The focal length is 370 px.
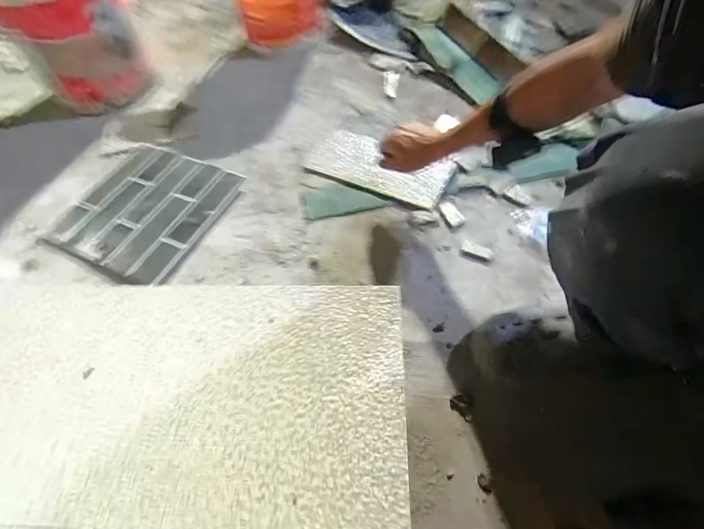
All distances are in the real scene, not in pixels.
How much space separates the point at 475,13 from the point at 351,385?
3.749ft

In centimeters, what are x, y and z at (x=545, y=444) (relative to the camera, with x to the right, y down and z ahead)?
(25.1, 23.2, 48.5)

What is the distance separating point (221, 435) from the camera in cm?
43.0

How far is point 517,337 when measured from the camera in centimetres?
53.5

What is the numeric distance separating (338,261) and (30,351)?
46.3cm

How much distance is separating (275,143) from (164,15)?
37.11 inches

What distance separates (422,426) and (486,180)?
0.494 metres

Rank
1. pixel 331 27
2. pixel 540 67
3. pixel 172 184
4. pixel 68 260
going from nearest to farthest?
pixel 540 67 < pixel 68 260 < pixel 172 184 < pixel 331 27

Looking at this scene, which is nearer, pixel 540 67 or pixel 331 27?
pixel 540 67

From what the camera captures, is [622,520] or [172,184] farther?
[172,184]

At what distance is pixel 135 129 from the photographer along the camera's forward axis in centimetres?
95.6

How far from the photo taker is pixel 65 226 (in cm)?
75.6

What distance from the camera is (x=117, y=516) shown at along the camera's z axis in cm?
38.8

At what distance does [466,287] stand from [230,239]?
438 millimetres

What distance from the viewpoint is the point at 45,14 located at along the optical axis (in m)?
0.785

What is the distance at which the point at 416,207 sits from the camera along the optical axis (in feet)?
2.391

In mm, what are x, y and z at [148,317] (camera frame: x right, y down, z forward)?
(-285, 74, 525)

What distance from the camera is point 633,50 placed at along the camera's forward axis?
0.323 meters

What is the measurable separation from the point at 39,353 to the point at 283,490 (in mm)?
386

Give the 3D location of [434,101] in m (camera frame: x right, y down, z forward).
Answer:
(0.206, -0.404, 0.931)

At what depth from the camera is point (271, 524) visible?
37.8 centimetres

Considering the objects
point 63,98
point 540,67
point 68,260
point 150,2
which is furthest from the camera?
point 150,2

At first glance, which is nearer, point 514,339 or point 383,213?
point 514,339
